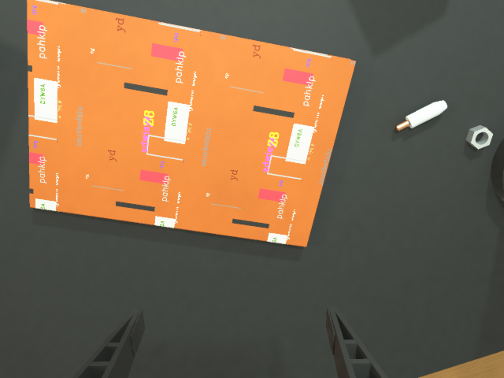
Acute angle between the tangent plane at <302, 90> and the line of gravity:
90°
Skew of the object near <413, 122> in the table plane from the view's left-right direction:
28°
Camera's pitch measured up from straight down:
22°
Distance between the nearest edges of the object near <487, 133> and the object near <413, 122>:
3.2 cm
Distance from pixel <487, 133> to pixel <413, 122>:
6.5 cm
